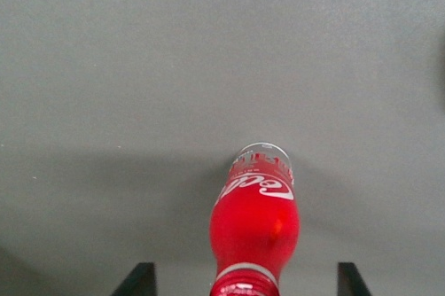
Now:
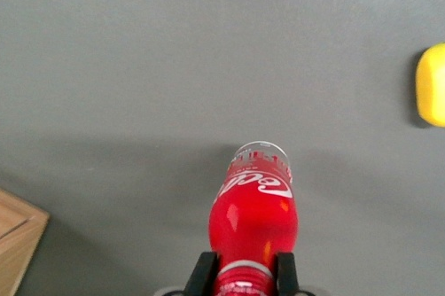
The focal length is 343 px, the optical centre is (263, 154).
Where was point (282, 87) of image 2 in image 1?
[282, 67]
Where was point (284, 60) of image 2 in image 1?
[284, 31]
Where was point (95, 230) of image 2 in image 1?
[43, 259]
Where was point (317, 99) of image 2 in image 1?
[329, 83]
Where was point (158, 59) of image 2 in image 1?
[118, 32]
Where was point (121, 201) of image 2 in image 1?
[76, 220]
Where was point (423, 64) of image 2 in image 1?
out of view
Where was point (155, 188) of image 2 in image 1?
[119, 203]
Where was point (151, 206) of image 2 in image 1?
[114, 226]
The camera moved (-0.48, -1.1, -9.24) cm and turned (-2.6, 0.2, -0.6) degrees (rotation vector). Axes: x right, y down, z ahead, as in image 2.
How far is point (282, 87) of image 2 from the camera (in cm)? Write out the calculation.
Match in image 1: (282, 67)
Lens distortion: small
Corrected for the turn = (282, 67) rotated by (2.6, -0.2, 0.6) degrees = (282, 50)
Shift in y = 50 - 87 = -37 px
Pixels from centre = 50 - 154 = -104 px
Depth = (focal length * move down - pixels from centre * move ahead) / shift = (343 * (-1.1) - (-104) * (-9.24)) / (-37) = (-377.3 - 960.96) / (-37) = -1338.26 / (-37) = 36.2 cm
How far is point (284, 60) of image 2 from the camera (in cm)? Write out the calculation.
Match in image 1: (284, 31)
Lens distortion: small
Corrected for the turn = (284, 31) rotated by (2.6, -0.2, 0.6) degrees = (285, 13)
Shift in y = 13 - 60 = -47 px
Pixels from centre = 13 - 154 = -141 px
Depth = (focal length * move down - pixels from centre * move ahead) / shift = (343 * (-1.1) - (-141) * (-9.24)) / (-47) = (-377.3 - 1302.84) / (-47) = -1680.14 / (-47) = 35.7 cm
